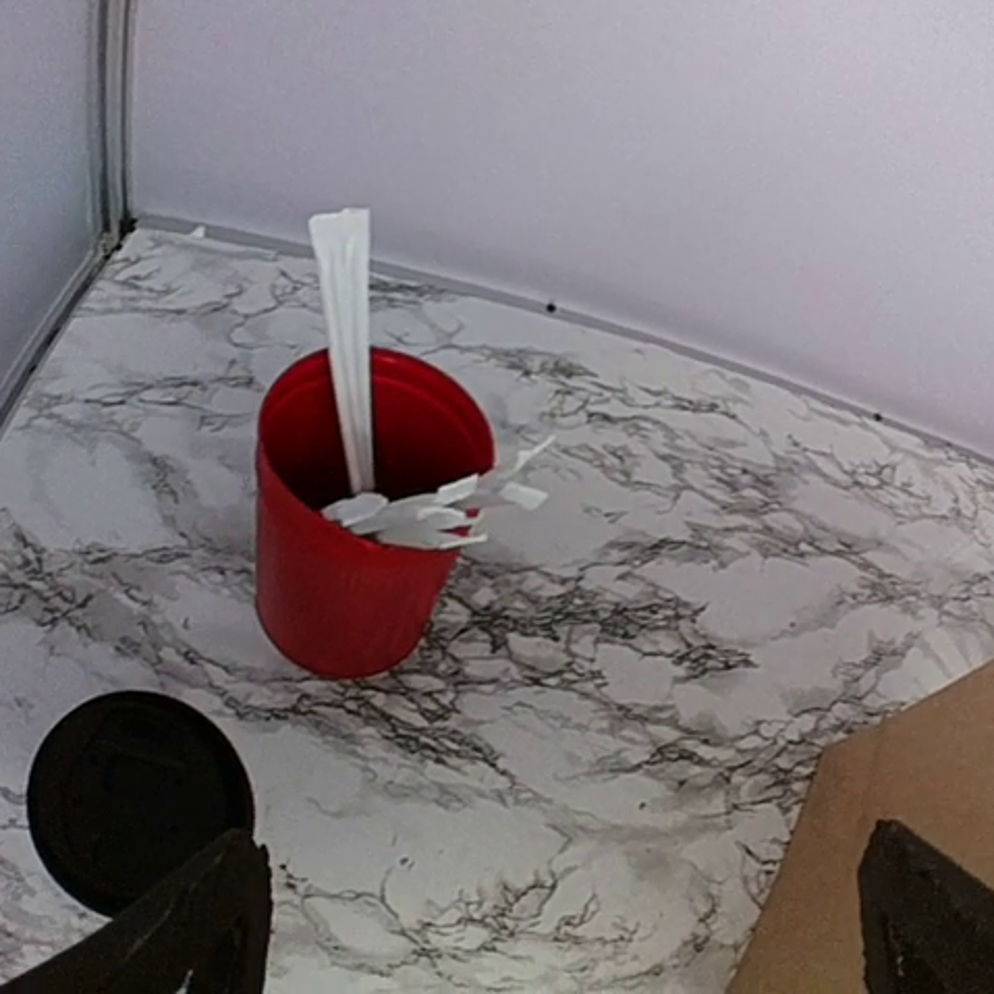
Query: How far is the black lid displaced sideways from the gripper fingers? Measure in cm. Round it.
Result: About 15 cm left.
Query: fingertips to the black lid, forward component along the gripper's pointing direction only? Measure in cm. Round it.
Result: I'd say 8 cm.
